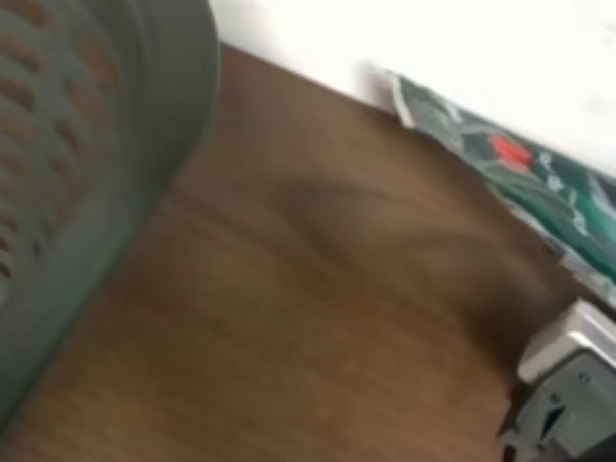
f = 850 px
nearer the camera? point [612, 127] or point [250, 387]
Point [250, 387]

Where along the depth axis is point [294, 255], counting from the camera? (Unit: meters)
About 0.55 metres

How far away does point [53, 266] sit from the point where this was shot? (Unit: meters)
About 0.23 metres

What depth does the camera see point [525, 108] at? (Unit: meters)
About 0.59 metres

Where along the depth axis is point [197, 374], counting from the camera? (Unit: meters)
About 0.49 metres

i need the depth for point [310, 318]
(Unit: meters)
About 0.53 metres

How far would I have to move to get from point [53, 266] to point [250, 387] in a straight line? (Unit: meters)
About 0.28 metres

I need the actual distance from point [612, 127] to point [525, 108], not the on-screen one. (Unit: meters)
About 0.06 metres

